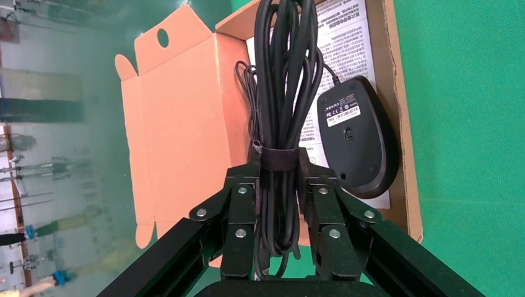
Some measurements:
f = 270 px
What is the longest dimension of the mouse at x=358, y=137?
approximately 10.1 cm

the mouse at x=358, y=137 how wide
approximately 6.1 cm

